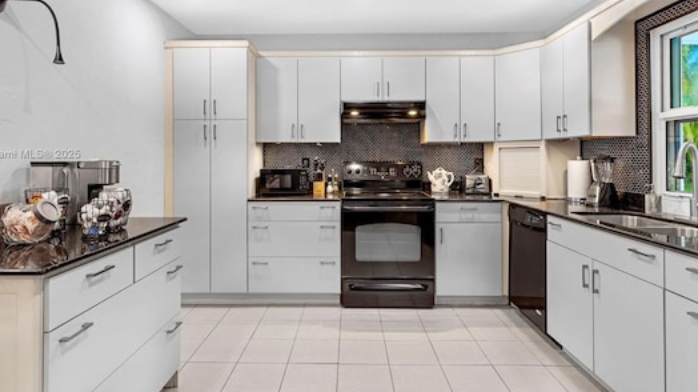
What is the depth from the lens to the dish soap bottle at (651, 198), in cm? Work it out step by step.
Edge pixels: (650, 184), (652, 213)
Physical size across the view ~ 19.3 cm
Apparent size = sqrt((652 - 650)**2 + (213 - 184)**2) = 29 px
Focal length ~ 420 px
Distance from the camera = focal length * physical size / apparent size = 420 * 19.3 / 29 = 279.5 cm
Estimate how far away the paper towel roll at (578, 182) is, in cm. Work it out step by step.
Edge pixels: (578, 158), (578, 200)
Physical size across the view ~ 33.0 cm
Apparent size = 200 - 158 = 42 px
Distance from the camera = focal length * physical size / apparent size = 420 * 33.0 / 42 = 330.0 cm
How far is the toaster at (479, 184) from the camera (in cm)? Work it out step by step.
Edge pixels: (464, 184), (491, 184)
Physical size across the view ~ 26.1 cm
Apparent size = 491 - 464 = 27 px
Distance from the camera = focal length * physical size / apparent size = 420 * 26.1 / 27 = 406.0 cm
